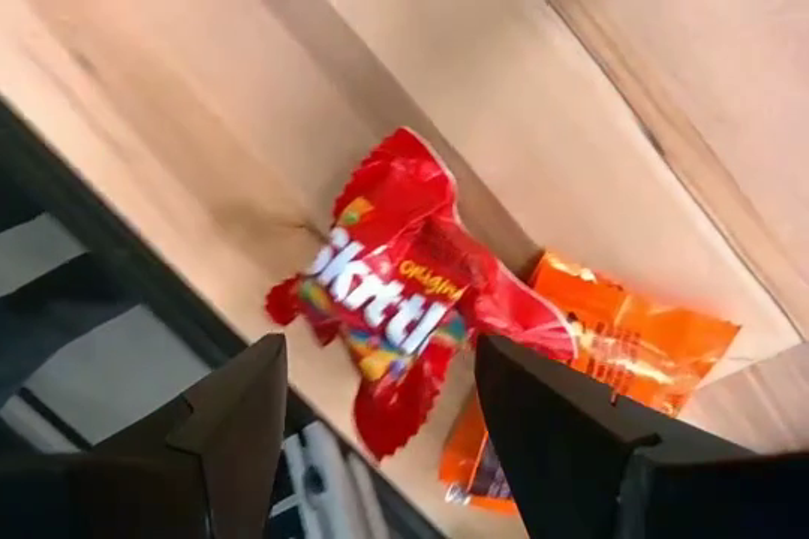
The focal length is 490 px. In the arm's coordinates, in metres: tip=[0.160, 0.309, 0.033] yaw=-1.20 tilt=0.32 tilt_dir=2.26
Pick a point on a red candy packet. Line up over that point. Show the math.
Red candy packet: pixel (403, 286)
Spot straight below the gripper: (393, 341)
Gap right in the picture ~ 0.001 m
Gap up in the picture ~ 0.010 m
Picture right, in the arm's axes = (cos(yaw), sin(yaw)) = (cos(-1.20), sin(-1.20)) = (0.362, -0.932)
Picture up, in the arm's axes = (-sin(yaw), cos(yaw)) = (0.932, 0.362)
Move = gap right * picture right + gap up * picture up = 0.001 * (0.362, -0.932) + 0.010 * (0.932, 0.362) = (0.010, 0.003) m
New position = tip + move = (0.160, 0.309) + (0.010, 0.003) = (0.170, 0.312) m
Distance to move = sqrt(0.010**2 + 0.003**2) = 0.010 m
Already lined up (within 0.02 m)? 0.010 < 0.02, so yes
